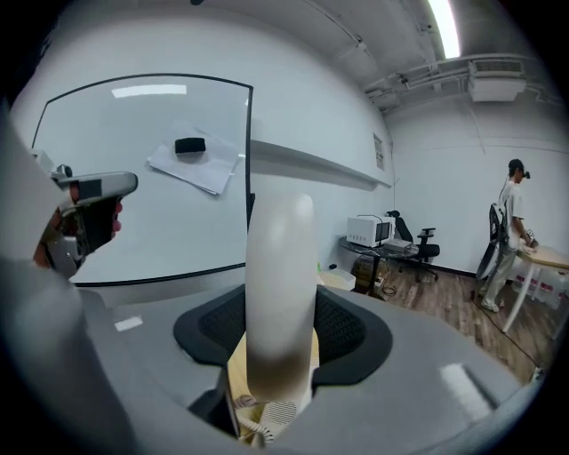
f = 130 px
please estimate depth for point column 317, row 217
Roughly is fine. About 49in.
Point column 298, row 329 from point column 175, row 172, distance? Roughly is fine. About 22in.
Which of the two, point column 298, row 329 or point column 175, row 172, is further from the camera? Point column 175, row 172.
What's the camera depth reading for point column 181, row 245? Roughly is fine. About 17in.
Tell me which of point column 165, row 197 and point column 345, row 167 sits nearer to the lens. Point column 165, row 197.
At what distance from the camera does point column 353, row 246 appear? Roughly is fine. About 43in.
